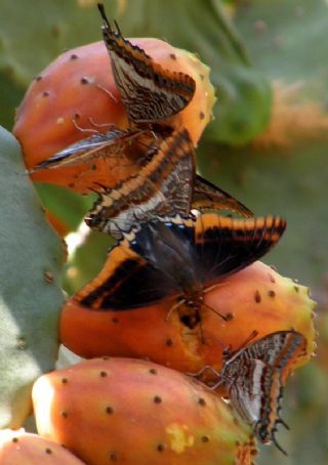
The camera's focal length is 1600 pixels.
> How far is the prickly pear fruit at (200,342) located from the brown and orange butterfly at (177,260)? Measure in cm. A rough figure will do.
3
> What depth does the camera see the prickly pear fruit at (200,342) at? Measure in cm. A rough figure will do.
52
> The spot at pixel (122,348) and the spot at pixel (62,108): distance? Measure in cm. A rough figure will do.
9
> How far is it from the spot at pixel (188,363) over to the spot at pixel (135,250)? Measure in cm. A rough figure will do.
4
